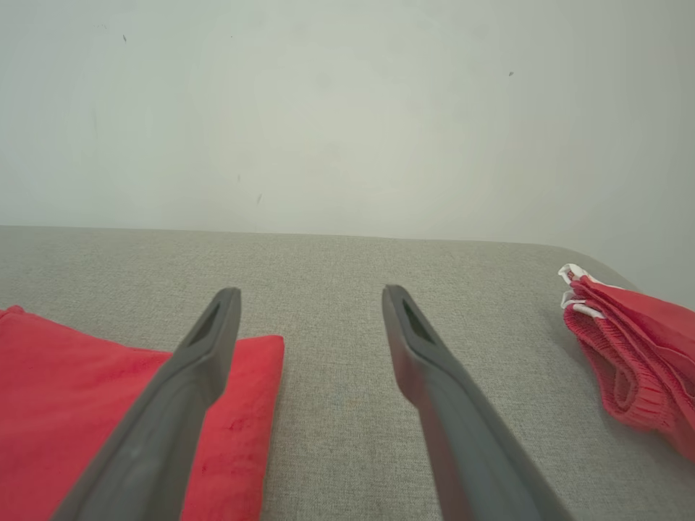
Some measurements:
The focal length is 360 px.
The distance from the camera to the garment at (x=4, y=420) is 171 mm.
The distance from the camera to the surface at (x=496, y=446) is 63 mm.
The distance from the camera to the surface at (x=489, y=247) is 471 mm.
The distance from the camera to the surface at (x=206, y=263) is 378 mm.
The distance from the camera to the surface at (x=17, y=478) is 153 mm.
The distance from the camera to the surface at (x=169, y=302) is 309 mm.
